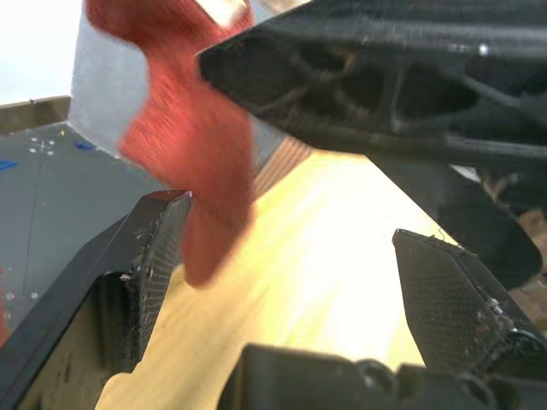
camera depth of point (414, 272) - 9.1 centimetres
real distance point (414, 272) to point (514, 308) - 2.9 centimetres
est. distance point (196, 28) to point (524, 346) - 10.2 centimetres
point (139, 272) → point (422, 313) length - 6.8 centimetres
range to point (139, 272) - 6.0 centimetres
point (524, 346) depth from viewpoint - 5.8 centimetres
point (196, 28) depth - 9.1 centimetres
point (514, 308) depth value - 6.2 centimetres
